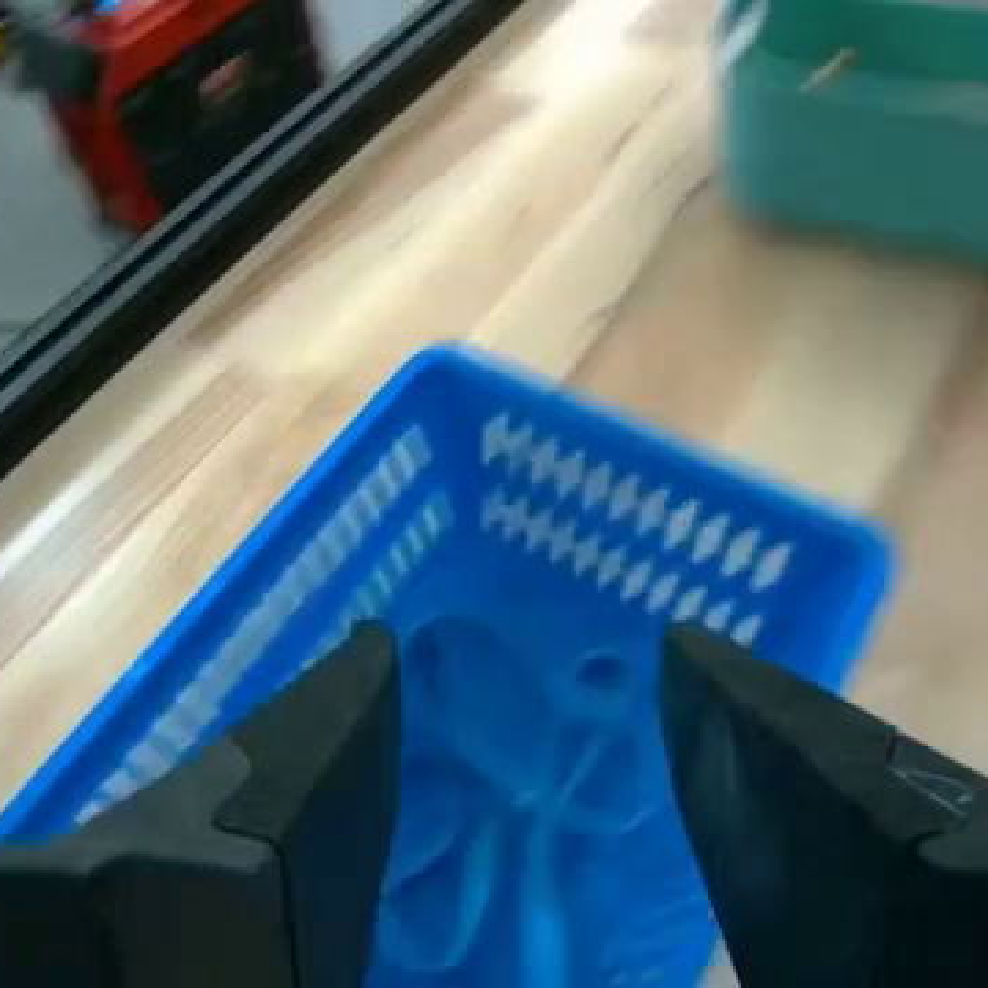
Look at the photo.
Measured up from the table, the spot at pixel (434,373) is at 2.2 in.
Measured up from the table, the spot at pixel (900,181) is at 1.4 in.
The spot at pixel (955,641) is 0.0 in above the table.
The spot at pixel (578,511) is 1.2 in above the table.
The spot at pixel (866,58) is 0.7 in above the table.
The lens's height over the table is 8.3 in.
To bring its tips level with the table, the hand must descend 4.3 in.
